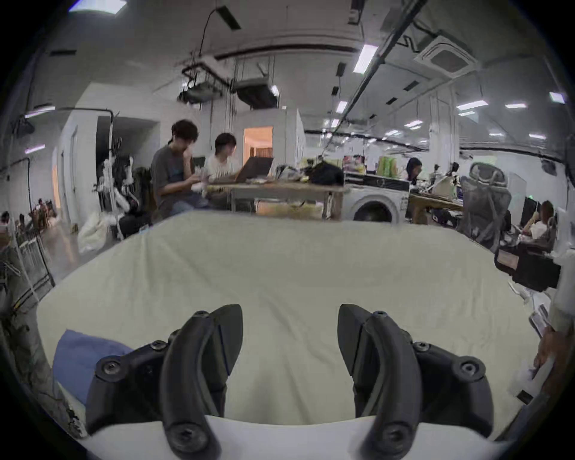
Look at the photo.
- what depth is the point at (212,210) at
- It's roughly 103.6 centimeters from the lens.
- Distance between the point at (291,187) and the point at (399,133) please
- Looks like 872.8 centimeters.
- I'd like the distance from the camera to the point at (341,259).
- Approximately 52.3 centimeters.
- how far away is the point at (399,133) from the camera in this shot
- About 626.7 centimeters from the camera.
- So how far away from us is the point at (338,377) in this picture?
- Close to 18.3 centimeters.
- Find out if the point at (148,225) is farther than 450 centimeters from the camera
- No
